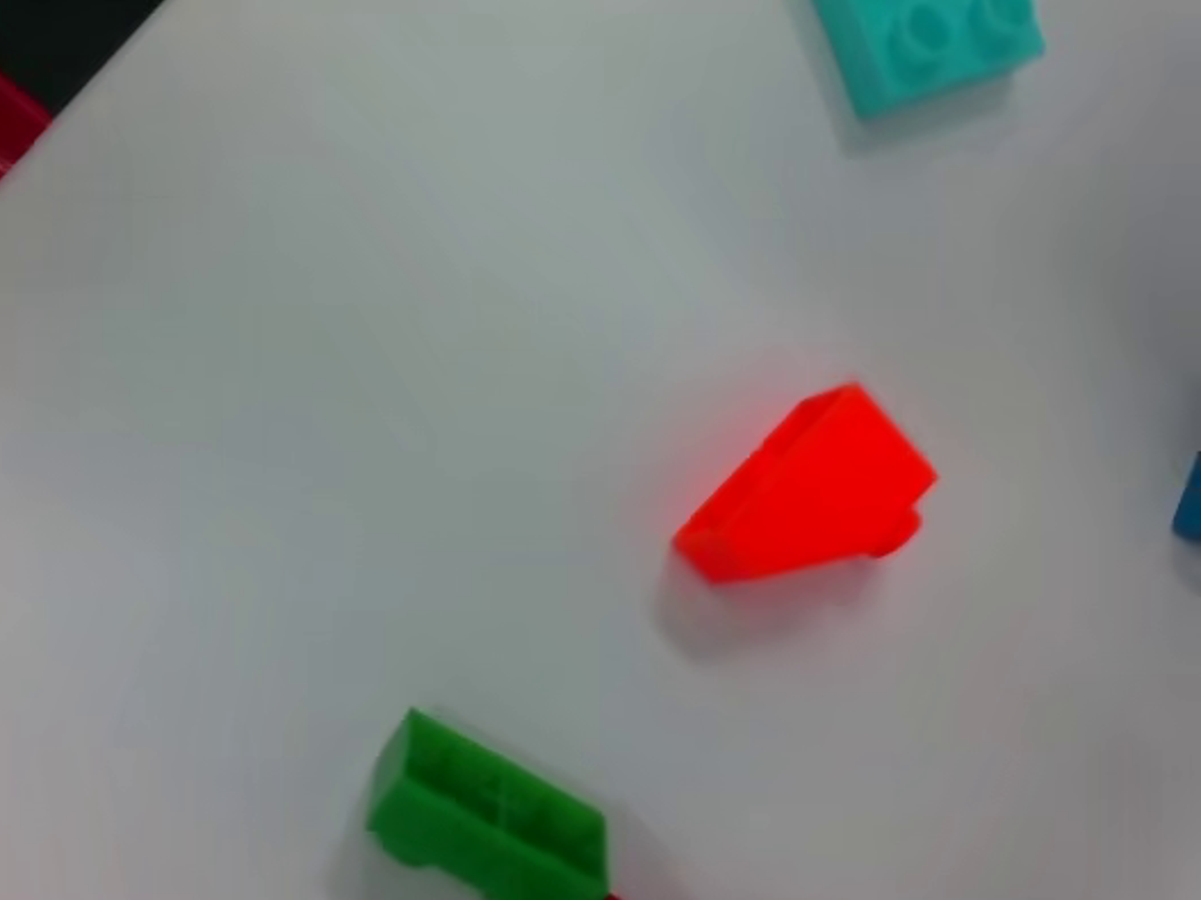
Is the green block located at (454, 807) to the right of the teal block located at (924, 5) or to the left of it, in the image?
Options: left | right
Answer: left
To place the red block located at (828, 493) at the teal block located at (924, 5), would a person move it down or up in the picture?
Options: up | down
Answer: up
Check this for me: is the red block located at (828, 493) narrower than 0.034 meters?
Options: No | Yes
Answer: Yes
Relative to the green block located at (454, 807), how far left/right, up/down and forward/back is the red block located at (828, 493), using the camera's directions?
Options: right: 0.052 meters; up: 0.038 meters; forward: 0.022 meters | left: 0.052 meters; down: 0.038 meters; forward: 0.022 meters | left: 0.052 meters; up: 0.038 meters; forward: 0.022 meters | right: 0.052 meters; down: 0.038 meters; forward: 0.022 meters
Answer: right: 0.052 meters; up: 0.038 meters; forward: 0.022 meters
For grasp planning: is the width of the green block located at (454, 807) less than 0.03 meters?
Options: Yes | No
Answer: Yes
